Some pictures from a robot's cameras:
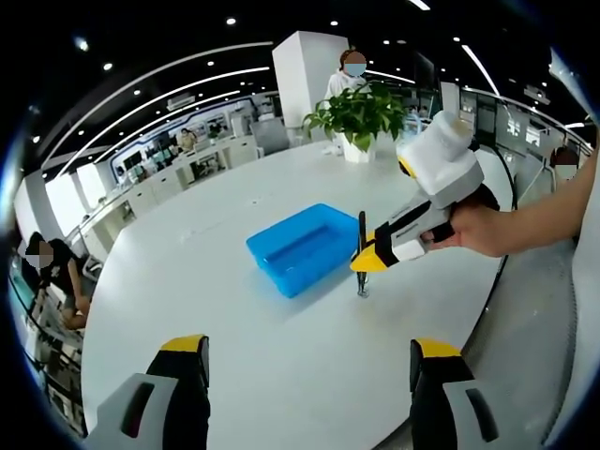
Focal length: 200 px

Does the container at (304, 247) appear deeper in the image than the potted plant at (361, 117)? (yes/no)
No
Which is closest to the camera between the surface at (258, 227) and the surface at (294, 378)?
surface at (294, 378)
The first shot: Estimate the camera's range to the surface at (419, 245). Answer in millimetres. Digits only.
172
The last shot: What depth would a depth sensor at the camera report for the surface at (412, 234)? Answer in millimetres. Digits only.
177
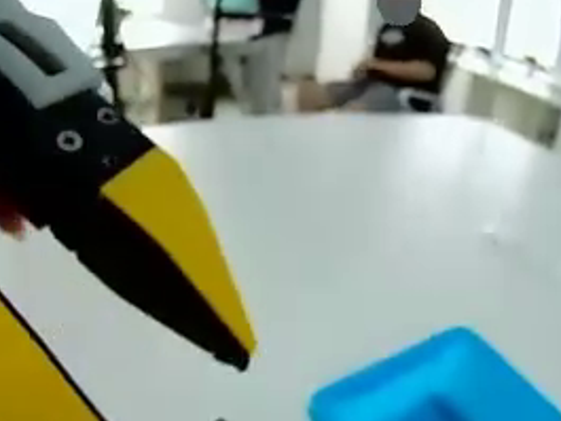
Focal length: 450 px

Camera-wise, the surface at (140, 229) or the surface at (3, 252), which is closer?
surface at (140, 229)
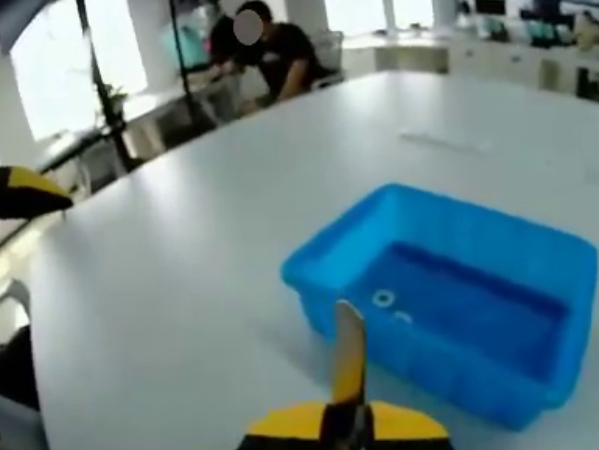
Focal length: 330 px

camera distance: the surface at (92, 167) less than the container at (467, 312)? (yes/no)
No
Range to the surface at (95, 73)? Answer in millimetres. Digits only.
705
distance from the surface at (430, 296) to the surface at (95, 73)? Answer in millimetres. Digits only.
935
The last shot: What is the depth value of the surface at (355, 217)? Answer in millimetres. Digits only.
237
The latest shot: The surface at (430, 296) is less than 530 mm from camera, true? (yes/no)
Yes
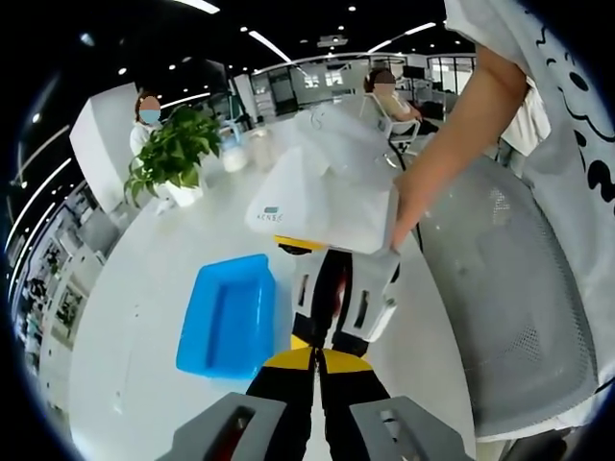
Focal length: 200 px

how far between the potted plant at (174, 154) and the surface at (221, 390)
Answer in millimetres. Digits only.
560
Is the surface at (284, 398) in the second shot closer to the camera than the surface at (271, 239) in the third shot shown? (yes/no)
Yes
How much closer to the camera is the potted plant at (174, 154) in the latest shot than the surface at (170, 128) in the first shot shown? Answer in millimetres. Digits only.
2760
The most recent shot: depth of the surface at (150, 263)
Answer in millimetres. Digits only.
425
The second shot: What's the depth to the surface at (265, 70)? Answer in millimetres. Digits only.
2101
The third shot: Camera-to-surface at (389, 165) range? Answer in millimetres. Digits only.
407
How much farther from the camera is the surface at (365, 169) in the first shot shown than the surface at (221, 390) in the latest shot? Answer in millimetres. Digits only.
471
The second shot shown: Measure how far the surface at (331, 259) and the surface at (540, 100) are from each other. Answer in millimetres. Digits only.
2750
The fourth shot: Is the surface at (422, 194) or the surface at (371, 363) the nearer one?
surface at (422, 194)
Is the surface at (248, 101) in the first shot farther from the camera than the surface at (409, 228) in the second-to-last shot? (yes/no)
Yes
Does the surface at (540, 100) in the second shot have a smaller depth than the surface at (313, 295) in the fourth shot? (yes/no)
No
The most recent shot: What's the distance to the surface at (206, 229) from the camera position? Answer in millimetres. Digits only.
459
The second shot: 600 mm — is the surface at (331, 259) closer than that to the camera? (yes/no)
Yes
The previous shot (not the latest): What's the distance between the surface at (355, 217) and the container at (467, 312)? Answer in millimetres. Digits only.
104
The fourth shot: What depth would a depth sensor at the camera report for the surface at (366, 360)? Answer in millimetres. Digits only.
207
